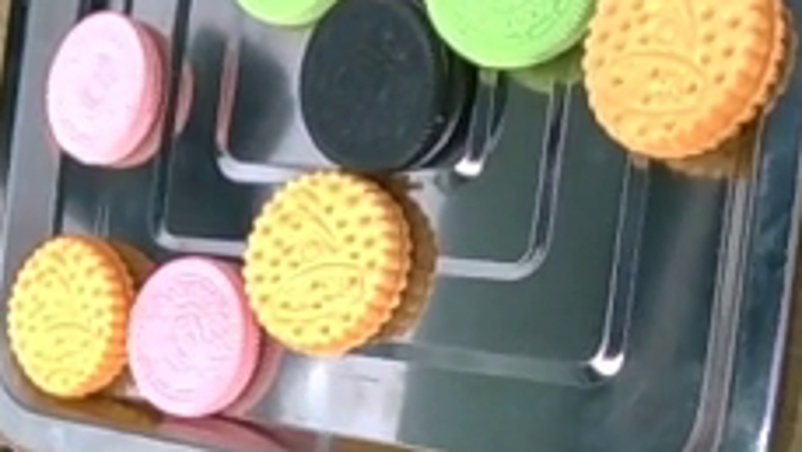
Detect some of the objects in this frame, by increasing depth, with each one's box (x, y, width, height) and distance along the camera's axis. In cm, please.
- orange round biscuit: [245, 172, 168, 185]; 34.9 cm
- pink round cookie: [130, 256, 133, 164]; 38.0 cm
- orange round biscuit: [7, 235, 130, 164]; 40.3 cm
- pink round cookie: [46, 11, 122, 157]; 40.4 cm

